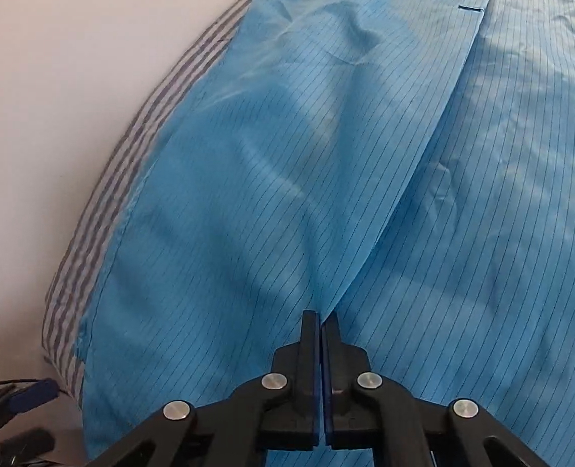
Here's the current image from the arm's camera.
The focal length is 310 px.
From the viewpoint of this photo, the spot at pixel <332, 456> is 12.4 centimeters away.
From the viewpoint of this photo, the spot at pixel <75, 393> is 24.5 centimeters away.
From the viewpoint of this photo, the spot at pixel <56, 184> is 32.0 centimeters away.
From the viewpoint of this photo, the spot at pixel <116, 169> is 32.6 centimeters away.
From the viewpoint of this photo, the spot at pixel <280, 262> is 15.9 centimeters away.
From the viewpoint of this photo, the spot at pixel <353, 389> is 7.5 centimeters away.
